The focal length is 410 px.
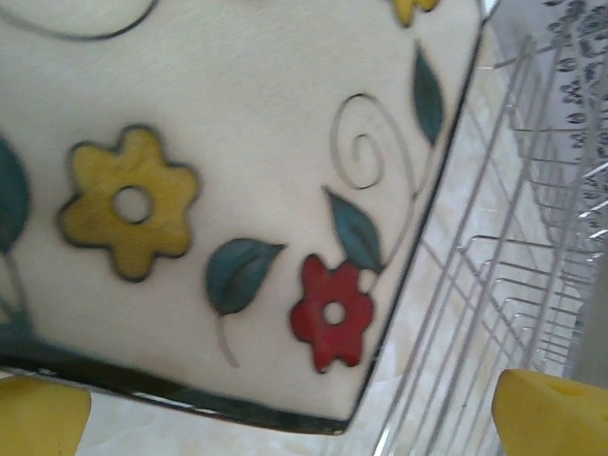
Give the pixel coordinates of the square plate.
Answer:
[223,194]

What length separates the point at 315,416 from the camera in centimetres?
13.4

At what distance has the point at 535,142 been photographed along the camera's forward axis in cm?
37.8

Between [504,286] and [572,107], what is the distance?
167 mm

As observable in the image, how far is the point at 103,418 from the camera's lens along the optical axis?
0.127m

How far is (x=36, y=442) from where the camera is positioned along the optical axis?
0.242 feet

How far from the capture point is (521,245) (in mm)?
418

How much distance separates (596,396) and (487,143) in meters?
0.285

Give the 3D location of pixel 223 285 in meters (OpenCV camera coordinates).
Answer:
(-0.023, 0.017, 0.117)

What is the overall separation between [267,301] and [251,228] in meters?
0.023

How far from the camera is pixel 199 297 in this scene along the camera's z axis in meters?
0.113

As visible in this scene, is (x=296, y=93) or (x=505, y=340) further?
(x=505, y=340)

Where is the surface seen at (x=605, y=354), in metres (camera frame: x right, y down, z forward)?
(0.118, 0.049, 0.160)

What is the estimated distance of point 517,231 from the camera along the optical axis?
40.2 centimetres

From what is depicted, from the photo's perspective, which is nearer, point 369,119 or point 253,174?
point 253,174

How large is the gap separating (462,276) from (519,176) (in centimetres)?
13.5

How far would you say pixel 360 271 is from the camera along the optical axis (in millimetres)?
153

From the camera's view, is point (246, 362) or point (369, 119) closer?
point (246, 362)
